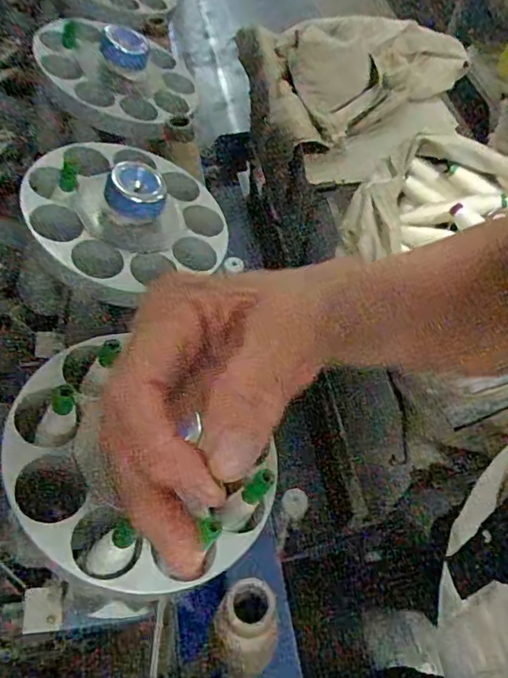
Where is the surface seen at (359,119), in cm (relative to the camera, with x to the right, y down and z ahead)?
(23.1, -48.1, 117.9)

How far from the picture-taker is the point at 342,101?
1.14m

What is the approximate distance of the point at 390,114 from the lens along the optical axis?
1.23 meters

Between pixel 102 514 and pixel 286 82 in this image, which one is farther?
pixel 286 82

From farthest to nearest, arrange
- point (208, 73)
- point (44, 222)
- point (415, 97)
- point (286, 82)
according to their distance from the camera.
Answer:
point (208, 73), point (415, 97), point (286, 82), point (44, 222)

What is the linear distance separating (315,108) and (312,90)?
0.04 metres

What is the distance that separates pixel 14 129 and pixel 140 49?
0.23 meters

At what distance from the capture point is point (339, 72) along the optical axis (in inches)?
43.80

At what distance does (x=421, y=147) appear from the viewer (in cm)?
91.1

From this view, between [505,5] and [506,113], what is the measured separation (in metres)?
0.28

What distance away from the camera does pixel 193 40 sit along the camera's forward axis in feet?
6.63

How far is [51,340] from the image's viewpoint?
0.69 meters

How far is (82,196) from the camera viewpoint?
0.62m

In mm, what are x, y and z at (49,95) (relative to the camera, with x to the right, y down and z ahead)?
(-287, -341, 752)

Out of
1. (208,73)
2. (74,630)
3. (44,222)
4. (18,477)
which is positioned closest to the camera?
(18,477)

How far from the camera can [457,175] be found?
926mm

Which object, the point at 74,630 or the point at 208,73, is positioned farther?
the point at 208,73

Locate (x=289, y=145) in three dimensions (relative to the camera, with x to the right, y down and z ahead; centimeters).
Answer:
(7.5, -41.5, 115.3)

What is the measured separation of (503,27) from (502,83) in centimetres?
14.7

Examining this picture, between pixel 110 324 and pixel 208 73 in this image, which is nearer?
pixel 110 324

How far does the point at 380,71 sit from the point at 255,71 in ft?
0.93

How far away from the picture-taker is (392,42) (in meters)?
1.24

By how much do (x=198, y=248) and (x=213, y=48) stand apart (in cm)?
193.8
